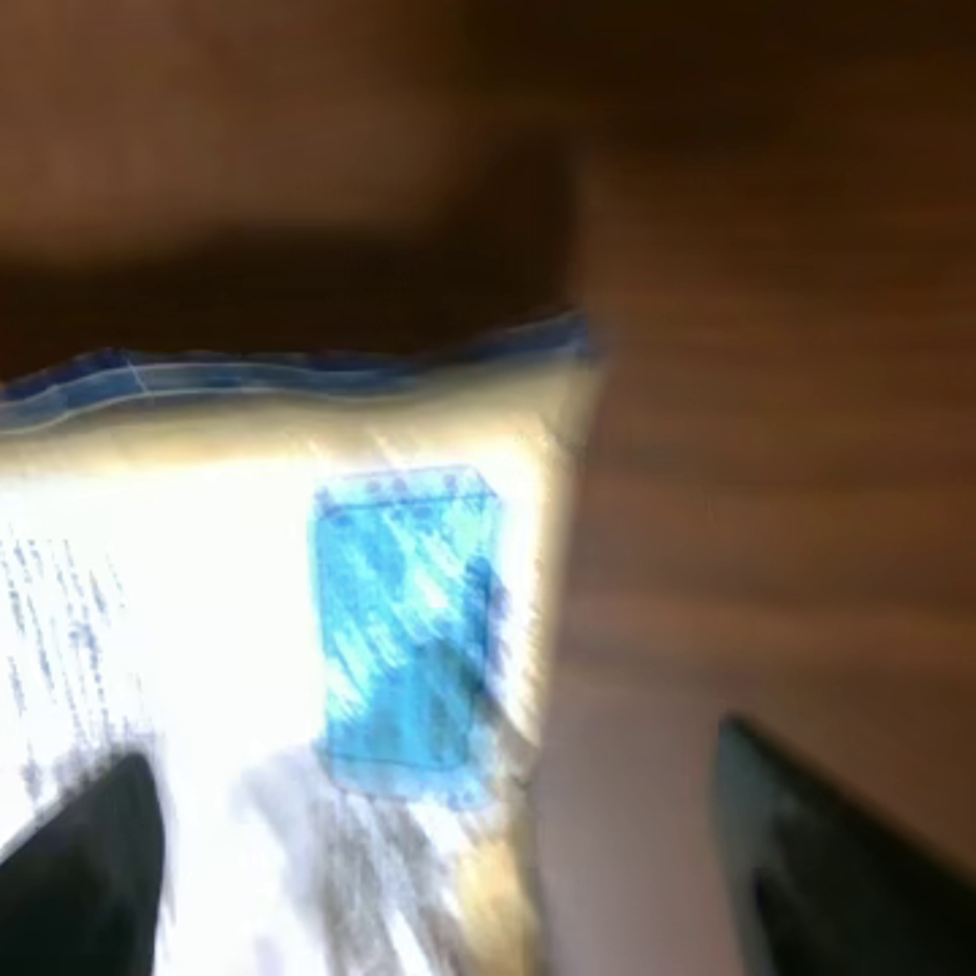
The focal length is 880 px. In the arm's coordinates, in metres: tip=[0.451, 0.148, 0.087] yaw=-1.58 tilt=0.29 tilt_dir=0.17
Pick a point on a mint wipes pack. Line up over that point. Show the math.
Mint wipes pack: at (242, 540)
Spot straight below the gripper: (427, 625)
Gap right in the image: about -0.032 m
Gap up in the image: about 0.017 m
Image right, in the arm's axes = (cos(yaw), sin(yaw)) = (cos(-1.58), sin(-1.58)) = (-0.009, -1.000)
Image up, in the arm's axes = (-sin(yaw), cos(yaw)) = (1.000, -0.009)
Move = gap right * image right + gap up * image up = -0.032 * (-0.009, -1.000) + 0.017 * (1.000, -0.009) = (0.017, 0.032) m
New position = tip + move = (0.451, 0.148) + (0.017, 0.032) = (0.468, 0.180) m
Distance to move = sqrt(0.017^2 + 0.032^2) = 0.036 m
Lined up before moving (within 0.02 m)? 0.036 >= 0.02, so no
